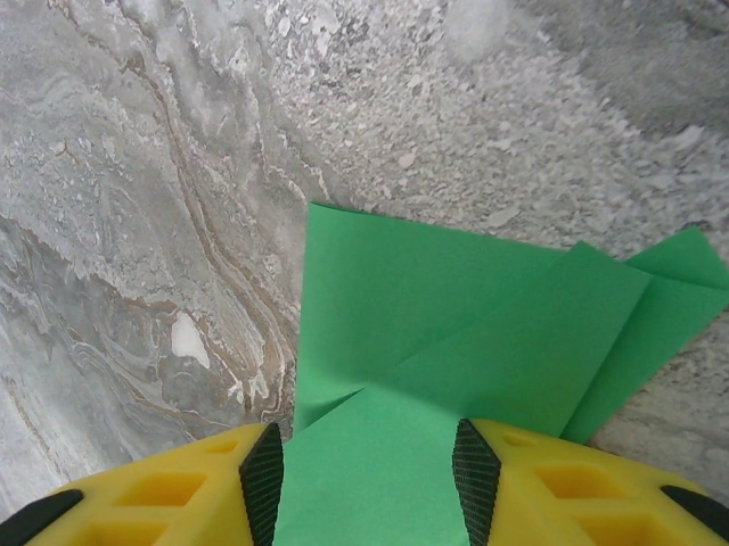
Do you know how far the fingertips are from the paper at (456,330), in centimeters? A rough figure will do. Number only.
3
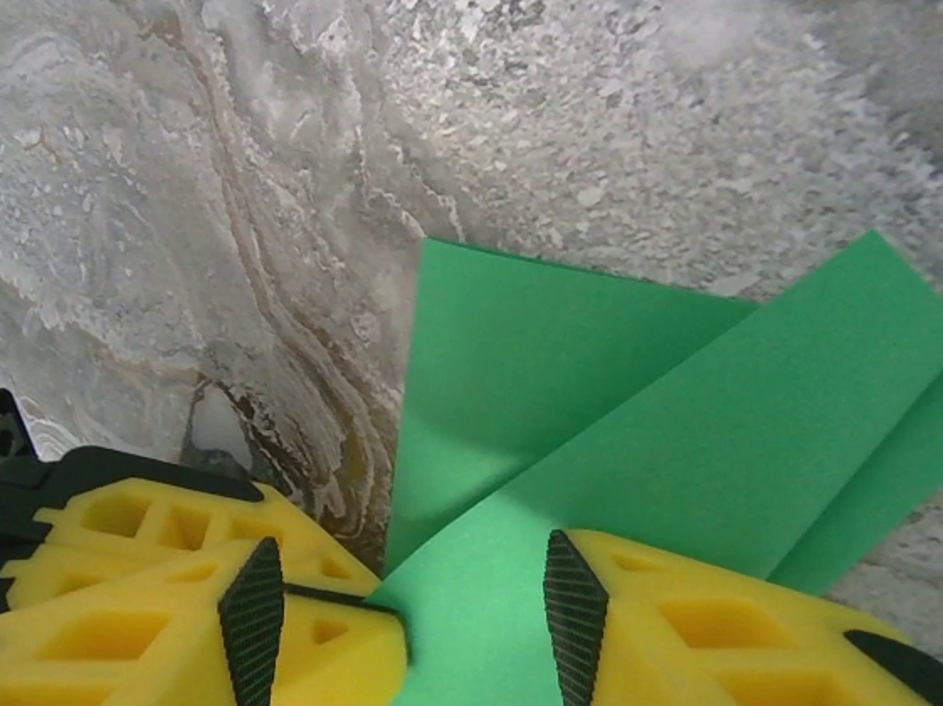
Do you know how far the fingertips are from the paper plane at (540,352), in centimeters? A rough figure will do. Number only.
4
